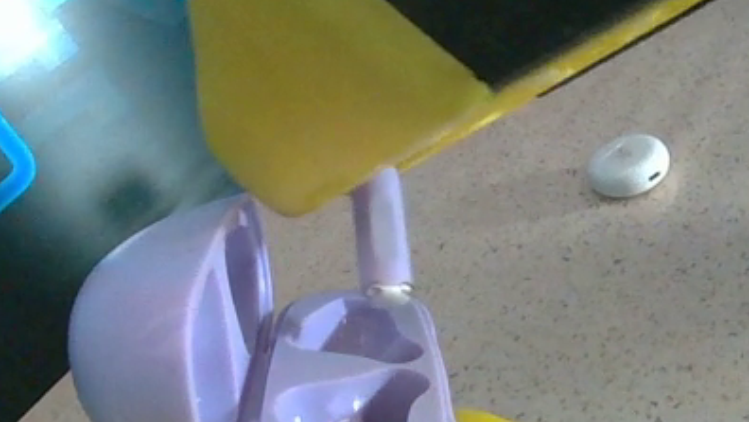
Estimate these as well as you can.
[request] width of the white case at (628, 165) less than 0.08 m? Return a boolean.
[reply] True
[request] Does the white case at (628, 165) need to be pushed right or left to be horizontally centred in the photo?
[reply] Left.
